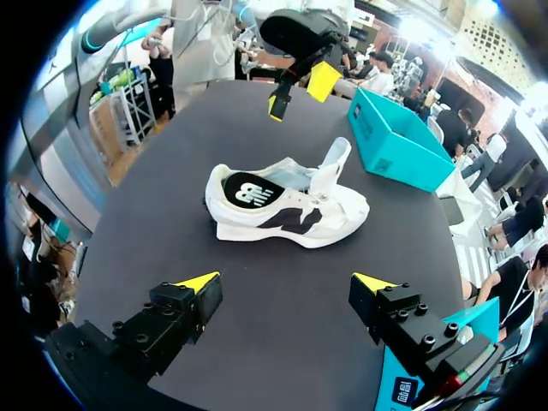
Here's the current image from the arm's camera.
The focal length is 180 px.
Point (384, 280) from point (424, 105), distance in centimeters?
~506.0 centimeters
What is the distance between the camera and point (344, 229) in centimeters?
Approximately 29.7 centimeters.
I wonder if point (387, 259) is further away from the camera than point (343, 87). (yes/no)
No.
I want the one farther from the camera, point (339, 283) or point (409, 294).
Point (339, 283).
Report the depth value at point (384, 280). In centimeters, please.
Estimated at 29.5 centimeters.
Judge whether point (424, 105) lies more than 620 centimeters away from the camera. (yes/no)
No.
